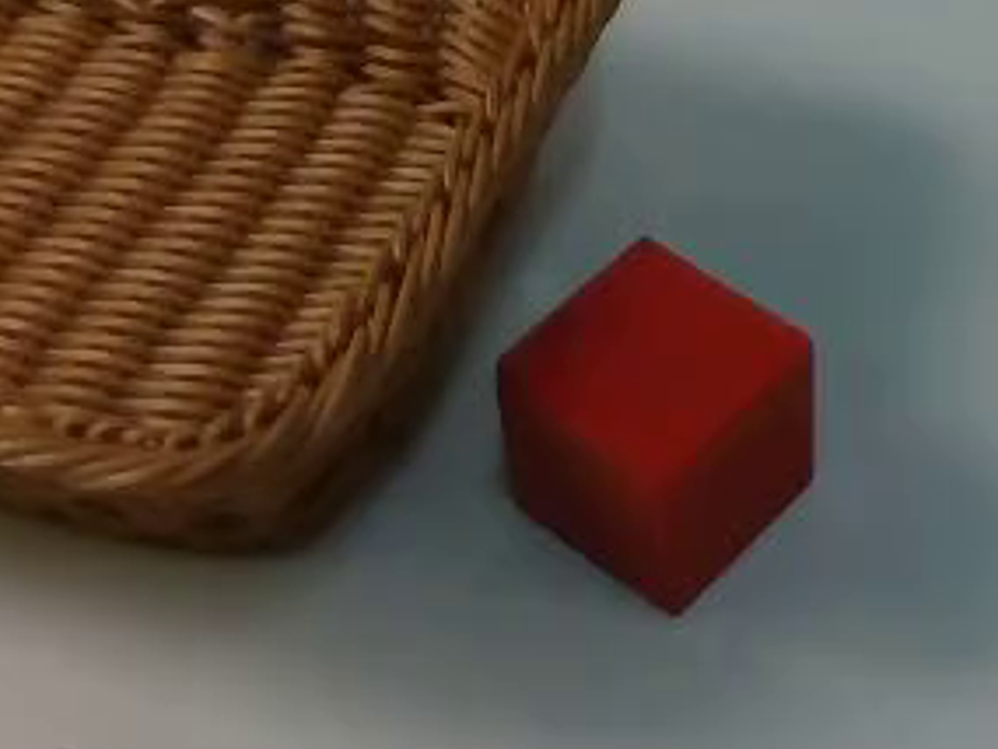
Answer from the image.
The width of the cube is 6.9 centimetres.
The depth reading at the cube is 43.2 centimetres.
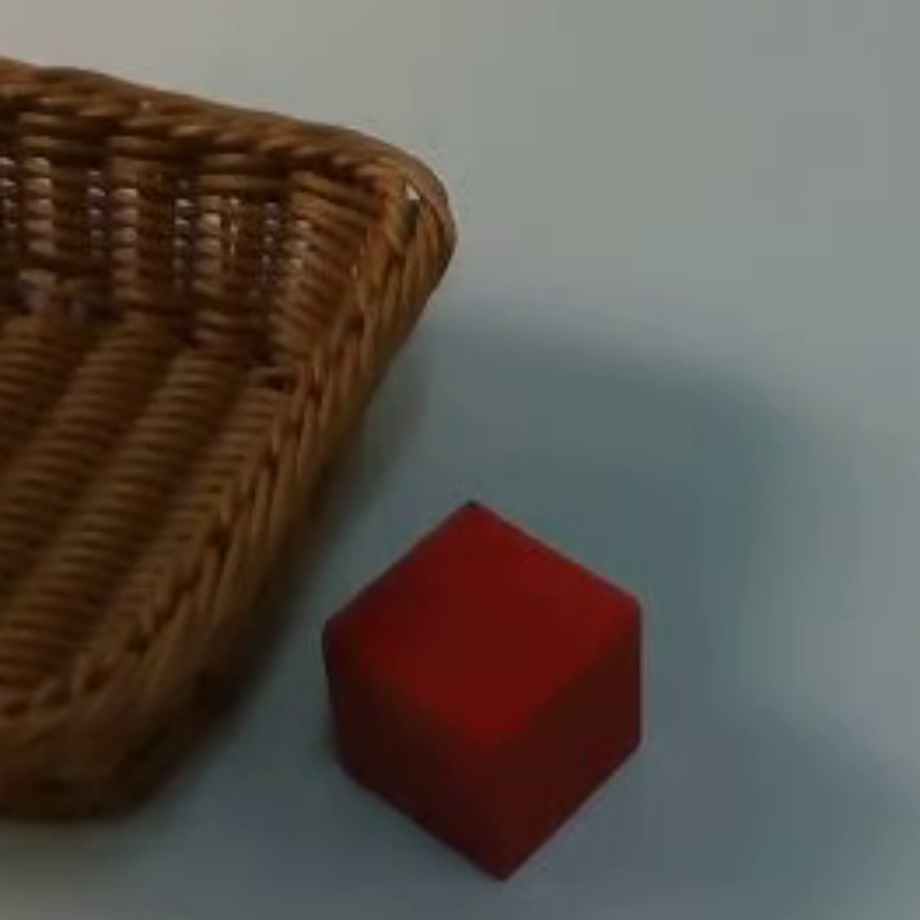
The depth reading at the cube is 43.1 centimetres.
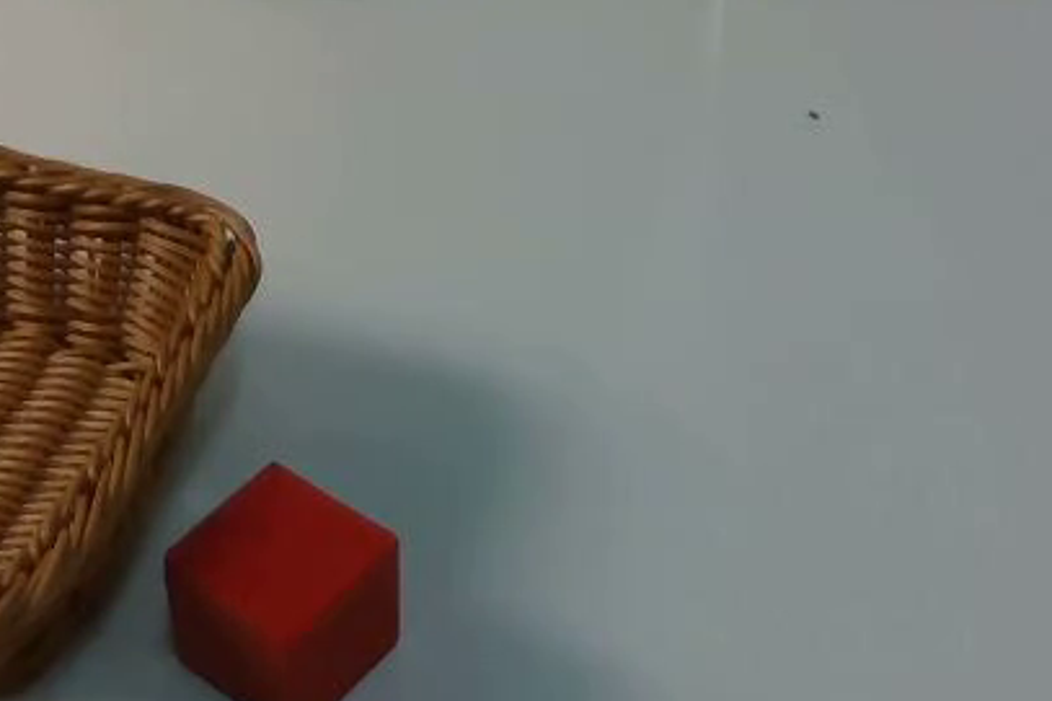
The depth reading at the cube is 43.2 centimetres.
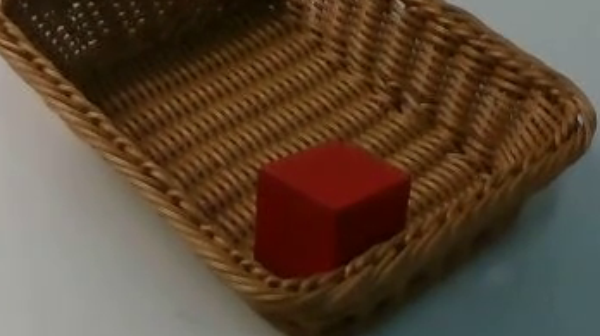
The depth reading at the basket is 48.9 centimetres.
